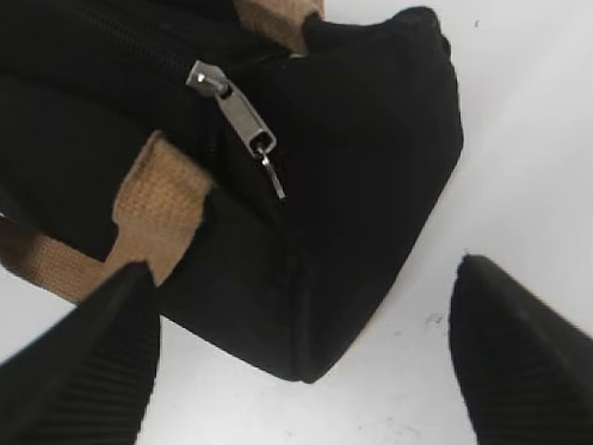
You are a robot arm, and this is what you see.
Tell me how far into the scene the silver slider @ (233, 112) sits, measured from the camera. In centimeters, please.
16.5
Where along the depth axis is the spot at pixel (161, 123), counting from the camera? In centimeters, please.
17.4
I need to know: is the spot at pixel (575, 271) over 10 centimeters from the camera? Return a boolean.
True
